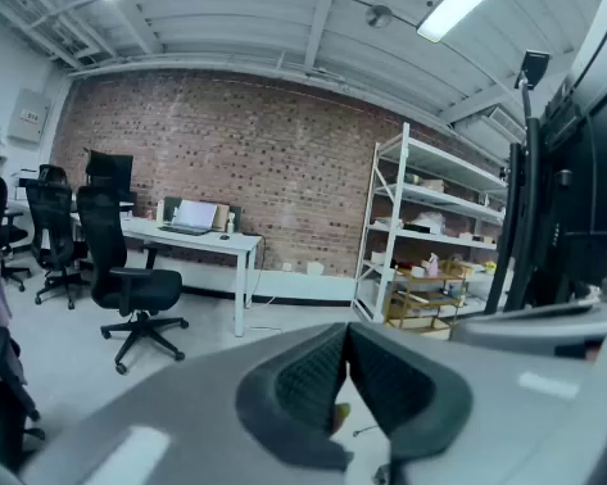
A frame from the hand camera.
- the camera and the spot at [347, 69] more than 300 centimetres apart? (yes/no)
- No
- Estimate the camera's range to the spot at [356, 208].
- 212 centimetres
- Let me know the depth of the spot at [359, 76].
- 185 centimetres
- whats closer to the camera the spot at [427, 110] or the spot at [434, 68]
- The spot at [434, 68]
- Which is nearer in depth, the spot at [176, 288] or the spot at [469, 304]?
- The spot at [176, 288]
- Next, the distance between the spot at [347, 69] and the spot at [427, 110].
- 136 centimetres
